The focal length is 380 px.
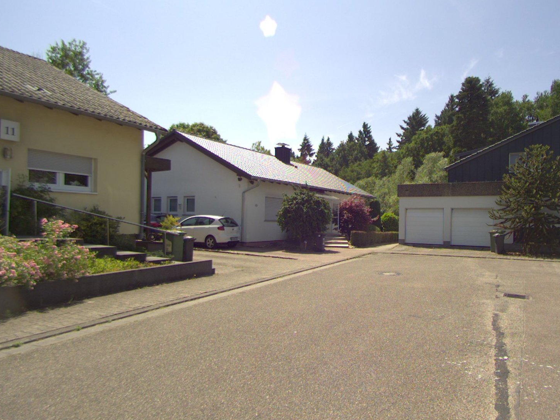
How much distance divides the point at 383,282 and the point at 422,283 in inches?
40.4

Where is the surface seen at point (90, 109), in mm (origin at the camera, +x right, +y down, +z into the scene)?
(-4905, -2509, 10492)

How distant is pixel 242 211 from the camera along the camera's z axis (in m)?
20.5

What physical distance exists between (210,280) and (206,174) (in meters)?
13.9

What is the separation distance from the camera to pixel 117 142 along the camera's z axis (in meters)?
11.9

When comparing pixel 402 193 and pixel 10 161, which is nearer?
pixel 10 161

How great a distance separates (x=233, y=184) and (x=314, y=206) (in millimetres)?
4895

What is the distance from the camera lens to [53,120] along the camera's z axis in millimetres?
10473

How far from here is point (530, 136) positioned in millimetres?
20182

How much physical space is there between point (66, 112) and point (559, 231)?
2144 cm

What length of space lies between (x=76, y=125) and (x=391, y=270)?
961 cm

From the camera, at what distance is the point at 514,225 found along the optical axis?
17416 mm

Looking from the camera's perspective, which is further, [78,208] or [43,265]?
[78,208]

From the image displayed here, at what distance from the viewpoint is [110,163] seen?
11.7 metres

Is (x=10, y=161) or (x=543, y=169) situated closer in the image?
(x=10, y=161)

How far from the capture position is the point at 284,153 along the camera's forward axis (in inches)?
1202

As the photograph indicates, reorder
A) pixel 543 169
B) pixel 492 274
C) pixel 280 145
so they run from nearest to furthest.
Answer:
pixel 492 274, pixel 543 169, pixel 280 145

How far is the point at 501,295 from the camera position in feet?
24.7

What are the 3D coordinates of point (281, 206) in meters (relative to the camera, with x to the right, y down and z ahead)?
(0.14, -0.16, 18.89)

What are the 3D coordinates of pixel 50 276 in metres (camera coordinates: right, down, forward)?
(-3.82, 1.08, 6.74)

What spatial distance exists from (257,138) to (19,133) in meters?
55.2

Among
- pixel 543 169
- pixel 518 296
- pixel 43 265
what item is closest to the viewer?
pixel 43 265

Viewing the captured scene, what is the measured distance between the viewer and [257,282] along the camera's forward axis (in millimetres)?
8860
